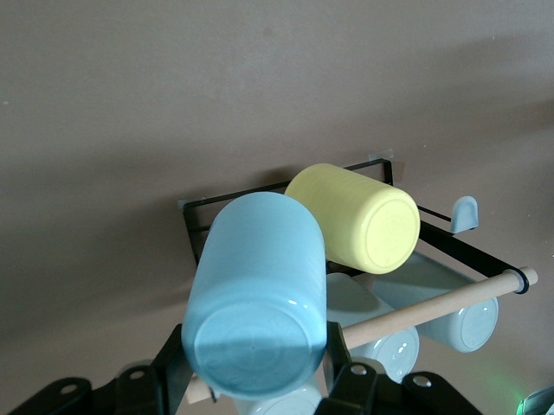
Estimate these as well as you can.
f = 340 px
Query: How far is the surface at (327, 360) from where the picture was taken?
Result: 13.3 centimetres.
Query: i need the depth for the surface at (36, 224)
Result: 30.2 centimetres.
Query: Is the surface at (106, 261) nearer to the camera than the surface at (415, 148), or the other way round?
Result: The surface at (106, 261).
Query: I need to know: is the surface at (246, 20) over 50 centimetres from the camera?
Result: No.
Query: Depth-wise, the surface at (433, 244) or the surface at (235, 359): which comes first?
Result: The surface at (235, 359).
